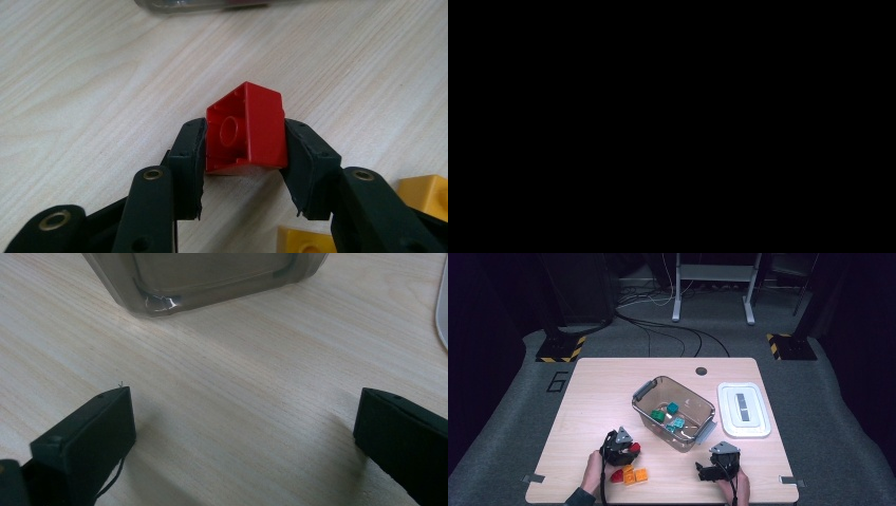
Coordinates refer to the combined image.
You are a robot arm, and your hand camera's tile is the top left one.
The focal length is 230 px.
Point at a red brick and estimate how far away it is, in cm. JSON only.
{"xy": [246, 129], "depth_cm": 7.9}
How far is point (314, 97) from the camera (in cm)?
12.5
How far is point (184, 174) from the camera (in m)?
0.07
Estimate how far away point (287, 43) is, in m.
0.14
